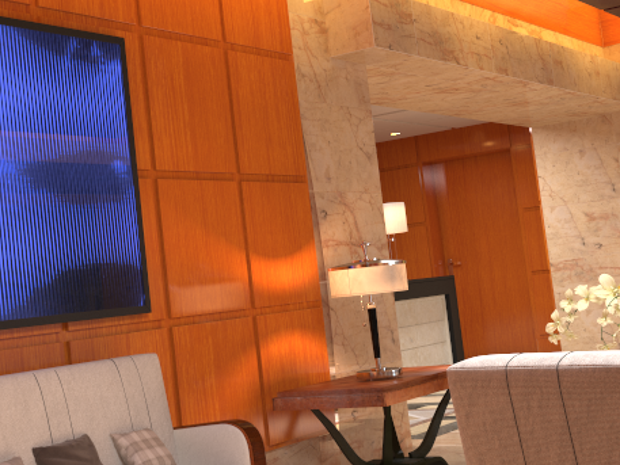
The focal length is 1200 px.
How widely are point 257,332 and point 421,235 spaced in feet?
30.7

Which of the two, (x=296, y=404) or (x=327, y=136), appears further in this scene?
(x=327, y=136)

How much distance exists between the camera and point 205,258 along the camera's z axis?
265 inches

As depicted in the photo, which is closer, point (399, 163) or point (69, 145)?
point (69, 145)

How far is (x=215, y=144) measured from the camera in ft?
22.8

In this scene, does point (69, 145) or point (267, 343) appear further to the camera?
point (267, 343)

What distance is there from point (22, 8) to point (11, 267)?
1299 millimetres

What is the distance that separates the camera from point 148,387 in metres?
5.73

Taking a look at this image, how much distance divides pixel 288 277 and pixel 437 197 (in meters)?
9.31

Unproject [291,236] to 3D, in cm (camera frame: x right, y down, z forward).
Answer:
(-12, 2, 752)

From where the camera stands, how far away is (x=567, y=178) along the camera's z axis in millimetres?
13833

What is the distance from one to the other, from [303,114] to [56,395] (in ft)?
10.7

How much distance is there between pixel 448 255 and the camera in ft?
54.0

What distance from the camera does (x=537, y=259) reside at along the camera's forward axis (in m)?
15.4

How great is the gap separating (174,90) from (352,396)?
1.95m

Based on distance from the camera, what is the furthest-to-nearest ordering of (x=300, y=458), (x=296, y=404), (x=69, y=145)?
(x=300, y=458)
(x=296, y=404)
(x=69, y=145)

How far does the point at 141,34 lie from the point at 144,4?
17 cm

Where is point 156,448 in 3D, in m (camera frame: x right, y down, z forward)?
(-0.70, 0.98, 5.48)

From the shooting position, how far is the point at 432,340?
1266 centimetres

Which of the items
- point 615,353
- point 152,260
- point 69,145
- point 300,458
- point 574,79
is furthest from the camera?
point 574,79

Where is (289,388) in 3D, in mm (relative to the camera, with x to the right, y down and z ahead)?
(-127, 935, 7302)

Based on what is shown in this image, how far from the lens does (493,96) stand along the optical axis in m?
11.2

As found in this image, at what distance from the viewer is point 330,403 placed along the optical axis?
6.66m
